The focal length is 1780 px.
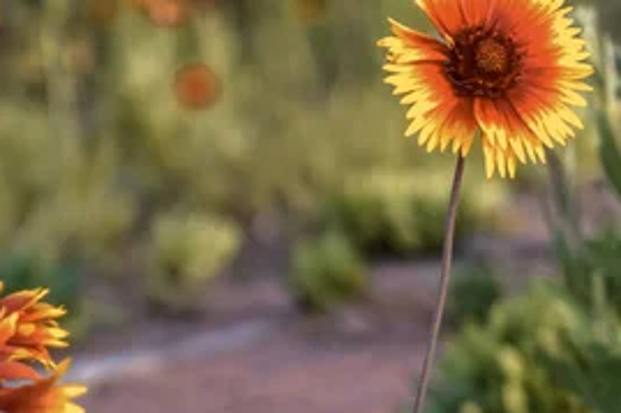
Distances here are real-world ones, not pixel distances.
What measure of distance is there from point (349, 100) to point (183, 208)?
121cm

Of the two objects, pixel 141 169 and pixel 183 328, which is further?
pixel 141 169

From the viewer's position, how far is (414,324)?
5.93 meters

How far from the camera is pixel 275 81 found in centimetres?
877

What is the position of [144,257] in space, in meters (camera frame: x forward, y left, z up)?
(6.69, 0.62, -0.19)

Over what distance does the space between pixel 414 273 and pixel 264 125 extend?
2064 millimetres

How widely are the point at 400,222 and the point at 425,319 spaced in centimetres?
55

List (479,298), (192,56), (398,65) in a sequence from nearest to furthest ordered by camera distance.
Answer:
(398,65) → (479,298) → (192,56)

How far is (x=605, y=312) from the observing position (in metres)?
3.07

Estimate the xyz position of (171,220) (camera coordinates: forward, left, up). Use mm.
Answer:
(6491, 505, -50)

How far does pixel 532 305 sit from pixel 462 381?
1.07 ft

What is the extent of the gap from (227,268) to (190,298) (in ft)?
1.95

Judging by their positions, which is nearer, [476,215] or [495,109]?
[495,109]

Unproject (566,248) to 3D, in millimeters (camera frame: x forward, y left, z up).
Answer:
(3133, -451, -73)

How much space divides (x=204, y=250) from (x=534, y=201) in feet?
6.11

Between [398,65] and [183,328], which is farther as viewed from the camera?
[183,328]

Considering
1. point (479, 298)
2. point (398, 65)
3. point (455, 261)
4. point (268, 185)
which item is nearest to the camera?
point (398, 65)

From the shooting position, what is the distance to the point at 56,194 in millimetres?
6644

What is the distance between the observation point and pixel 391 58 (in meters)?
1.79

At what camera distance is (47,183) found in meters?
6.82

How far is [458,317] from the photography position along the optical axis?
535 cm

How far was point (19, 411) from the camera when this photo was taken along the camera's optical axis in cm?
156

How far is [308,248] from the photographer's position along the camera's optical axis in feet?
19.6
